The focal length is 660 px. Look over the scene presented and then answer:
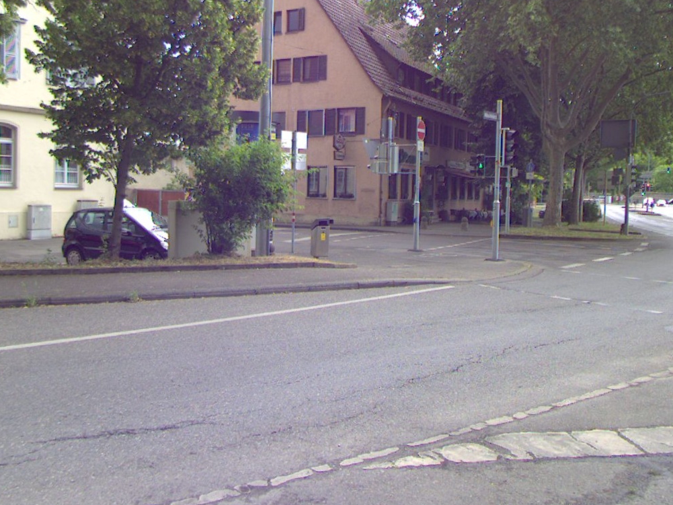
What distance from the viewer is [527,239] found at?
25.6 metres

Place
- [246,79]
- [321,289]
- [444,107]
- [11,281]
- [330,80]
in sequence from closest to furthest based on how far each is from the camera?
[11,281] → [321,289] → [246,79] → [330,80] → [444,107]

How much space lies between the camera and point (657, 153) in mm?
57705

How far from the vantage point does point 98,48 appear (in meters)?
11.4

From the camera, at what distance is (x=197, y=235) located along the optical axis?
580 inches

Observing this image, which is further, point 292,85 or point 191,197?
point 292,85

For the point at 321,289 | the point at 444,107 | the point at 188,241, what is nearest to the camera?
the point at 321,289

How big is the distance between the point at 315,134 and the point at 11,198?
1673cm

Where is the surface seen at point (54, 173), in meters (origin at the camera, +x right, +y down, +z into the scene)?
(-10.77, -2.90, 24.36)

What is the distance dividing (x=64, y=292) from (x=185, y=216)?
595 cm

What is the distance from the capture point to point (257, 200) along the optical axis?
12.8 m

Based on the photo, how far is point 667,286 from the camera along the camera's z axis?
40.7 feet

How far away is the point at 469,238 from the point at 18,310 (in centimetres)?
1964

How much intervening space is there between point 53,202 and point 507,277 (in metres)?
17.8

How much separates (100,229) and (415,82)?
101 feet

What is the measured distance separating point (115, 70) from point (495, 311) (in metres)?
7.08

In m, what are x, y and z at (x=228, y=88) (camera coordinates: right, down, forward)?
(-2.07, -3.02, 12.37)

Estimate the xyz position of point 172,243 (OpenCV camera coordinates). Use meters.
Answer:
(-3.63, -0.19, 14.34)

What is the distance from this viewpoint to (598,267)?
51.3 ft

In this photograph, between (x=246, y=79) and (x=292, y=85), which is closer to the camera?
(x=246, y=79)

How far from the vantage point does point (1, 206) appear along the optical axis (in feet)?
73.6

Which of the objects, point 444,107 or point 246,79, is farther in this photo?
point 444,107

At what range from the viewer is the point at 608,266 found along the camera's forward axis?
16.0m
